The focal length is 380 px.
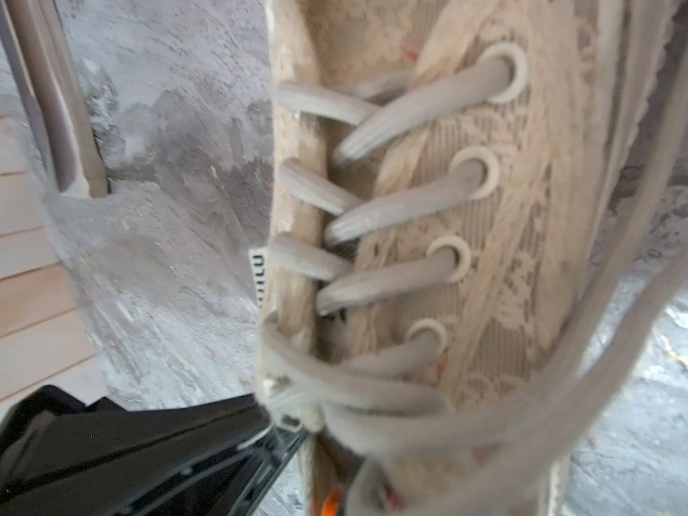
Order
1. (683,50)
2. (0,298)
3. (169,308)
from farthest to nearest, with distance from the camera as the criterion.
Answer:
(0,298) → (169,308) → (683,50)

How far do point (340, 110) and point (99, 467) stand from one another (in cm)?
9.8

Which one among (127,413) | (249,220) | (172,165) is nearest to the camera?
(127,413)

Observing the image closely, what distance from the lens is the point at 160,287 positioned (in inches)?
13.42

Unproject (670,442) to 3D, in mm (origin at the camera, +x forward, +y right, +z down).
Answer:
(106, 100, 53)

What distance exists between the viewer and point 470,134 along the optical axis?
0.075 meters

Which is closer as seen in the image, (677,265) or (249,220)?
(677,265)

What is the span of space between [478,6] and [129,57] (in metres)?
0.252

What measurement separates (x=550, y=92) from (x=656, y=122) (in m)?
0.040

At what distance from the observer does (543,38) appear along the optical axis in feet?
0.220

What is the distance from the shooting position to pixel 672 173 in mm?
84

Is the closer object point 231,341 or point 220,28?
point 220,28

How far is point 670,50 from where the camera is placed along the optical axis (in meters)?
0.076

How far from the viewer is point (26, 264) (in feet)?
1.885

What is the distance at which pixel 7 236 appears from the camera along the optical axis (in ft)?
1.831

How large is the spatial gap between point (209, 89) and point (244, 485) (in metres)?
0.173

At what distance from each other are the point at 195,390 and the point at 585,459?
0.320m

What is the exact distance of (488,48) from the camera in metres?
0.071

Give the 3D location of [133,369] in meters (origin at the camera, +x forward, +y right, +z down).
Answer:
(0.471, -0.229, 0.114)

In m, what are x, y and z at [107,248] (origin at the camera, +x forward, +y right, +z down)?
(0.400, -0.221, -0.011)

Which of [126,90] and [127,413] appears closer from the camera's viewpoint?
[127,413]

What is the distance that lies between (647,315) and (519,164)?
0.064 meters

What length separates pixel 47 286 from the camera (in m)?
0.592
